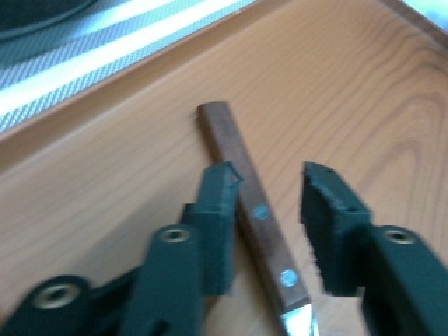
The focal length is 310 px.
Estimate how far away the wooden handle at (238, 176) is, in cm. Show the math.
True size ≈ 9.9 cm
Edges: (209, 103), (293, 308)
Apparent size = √((293 - 209)² + (308 - 103)²) = 222 px
Depth = focal length × true size / apparent size = 310 × 9.9 / 222 = 13.8 cm
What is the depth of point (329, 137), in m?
0.18
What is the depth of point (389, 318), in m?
0.06
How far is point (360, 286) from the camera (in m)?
0.08
